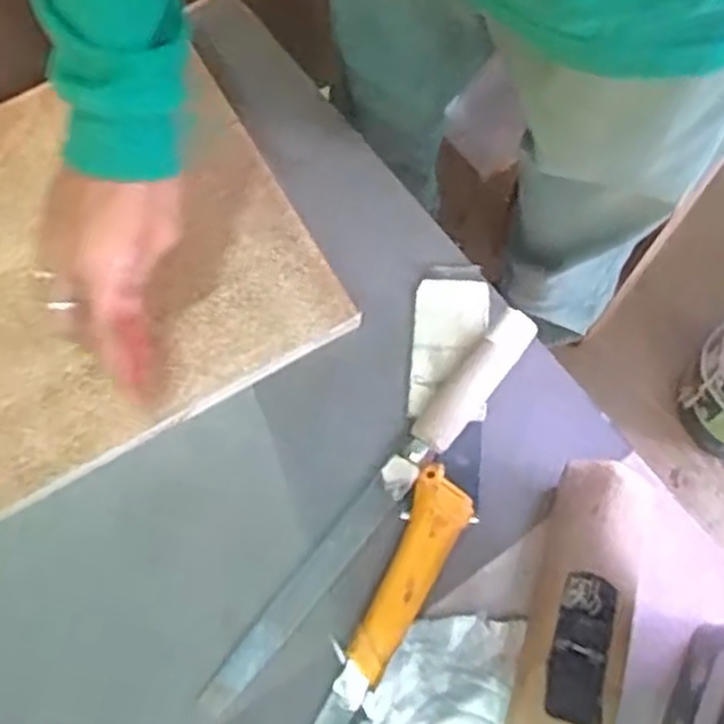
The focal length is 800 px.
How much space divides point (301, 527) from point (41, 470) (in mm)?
177

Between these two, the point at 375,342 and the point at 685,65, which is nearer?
the point at 685,65

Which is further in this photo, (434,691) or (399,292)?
(399,292)

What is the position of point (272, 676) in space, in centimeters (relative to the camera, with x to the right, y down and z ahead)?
(-5.4, 19.1, 49.3)

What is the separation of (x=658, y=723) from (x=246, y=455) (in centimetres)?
30.0

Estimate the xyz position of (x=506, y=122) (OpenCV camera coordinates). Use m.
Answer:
(0.233, -0.387, 1.280)

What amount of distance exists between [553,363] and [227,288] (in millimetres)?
232

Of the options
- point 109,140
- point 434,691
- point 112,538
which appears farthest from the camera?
point 112,538

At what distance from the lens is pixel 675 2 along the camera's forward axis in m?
0.41

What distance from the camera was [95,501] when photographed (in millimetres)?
541

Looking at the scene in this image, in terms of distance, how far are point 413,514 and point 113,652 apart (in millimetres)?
206

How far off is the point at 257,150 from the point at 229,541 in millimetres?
292

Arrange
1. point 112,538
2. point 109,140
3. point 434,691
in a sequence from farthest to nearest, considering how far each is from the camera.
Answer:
point 112,538, point 434,691, point 109,140

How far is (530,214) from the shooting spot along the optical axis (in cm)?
72.5

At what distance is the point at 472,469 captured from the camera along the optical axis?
0.53 m

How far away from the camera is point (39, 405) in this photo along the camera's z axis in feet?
1.79

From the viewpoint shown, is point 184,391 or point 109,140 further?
point 184,391

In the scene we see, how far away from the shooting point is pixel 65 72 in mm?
418

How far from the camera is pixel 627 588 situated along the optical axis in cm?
46.9

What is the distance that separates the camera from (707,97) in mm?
485

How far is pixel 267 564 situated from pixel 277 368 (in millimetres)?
130

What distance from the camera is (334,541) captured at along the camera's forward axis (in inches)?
20.13

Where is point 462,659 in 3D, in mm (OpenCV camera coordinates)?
(61, 179, 489)
